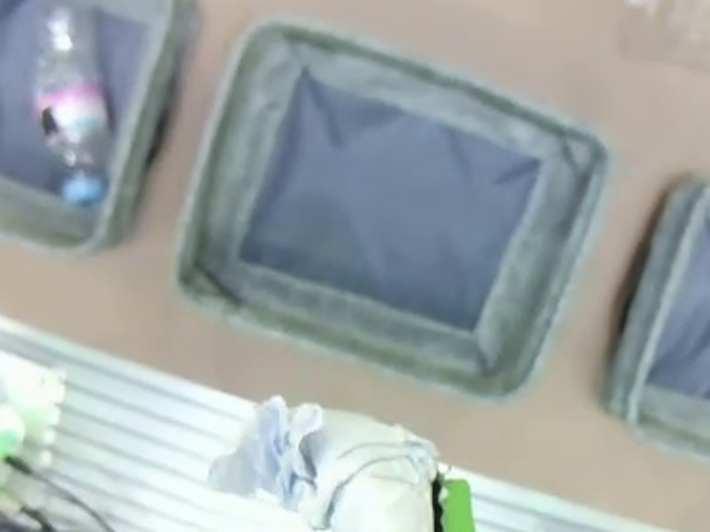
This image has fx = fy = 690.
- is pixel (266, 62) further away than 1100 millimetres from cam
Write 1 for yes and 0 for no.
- 0
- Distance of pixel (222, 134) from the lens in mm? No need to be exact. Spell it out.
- five hundred twenty-five millimetres
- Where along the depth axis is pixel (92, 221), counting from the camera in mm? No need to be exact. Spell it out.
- five hundred sixty-five millimetres
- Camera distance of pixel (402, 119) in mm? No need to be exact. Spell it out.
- five hundred fifty-three millimetres
